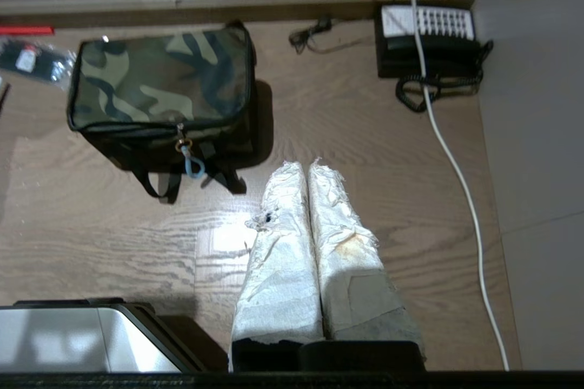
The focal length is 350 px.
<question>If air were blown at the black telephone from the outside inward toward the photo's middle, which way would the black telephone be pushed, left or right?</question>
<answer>left</answer>
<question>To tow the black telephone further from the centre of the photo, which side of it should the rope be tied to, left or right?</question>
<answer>right</answer>
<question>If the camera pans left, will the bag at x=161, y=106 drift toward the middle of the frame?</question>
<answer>yes</answer>
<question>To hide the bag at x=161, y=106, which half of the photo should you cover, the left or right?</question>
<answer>left</answer>
